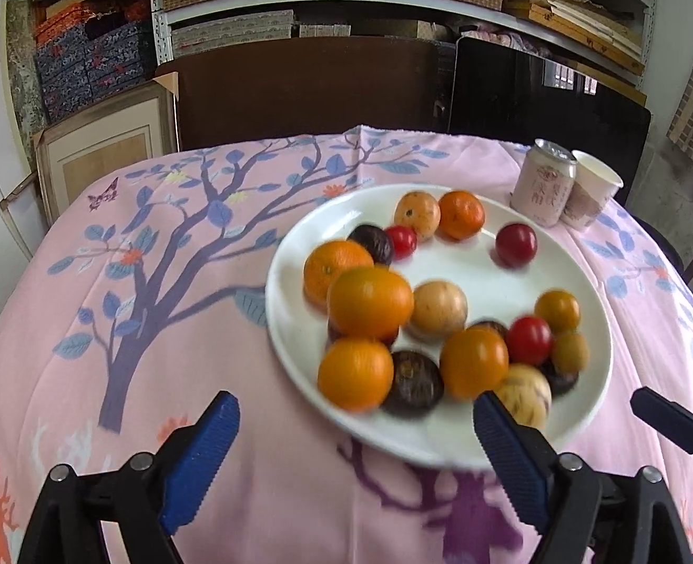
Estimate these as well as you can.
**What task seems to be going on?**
A gripper seems to be reaching toward a plate of mixed fruit, perhaps to pick some up.

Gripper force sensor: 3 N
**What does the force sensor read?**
The gripper force sensor reads 3 N.

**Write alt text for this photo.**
An open two-fingered gripper in front of a white plate of assorted small fruit on a pink tablecloth with a tree pattern.

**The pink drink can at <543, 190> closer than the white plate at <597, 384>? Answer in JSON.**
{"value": false}

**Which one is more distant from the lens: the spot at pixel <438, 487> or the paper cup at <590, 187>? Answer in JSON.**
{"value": "paper cup at <590, 187>"}

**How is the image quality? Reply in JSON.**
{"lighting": "bright enough to see clearly", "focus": "slightly soft"}

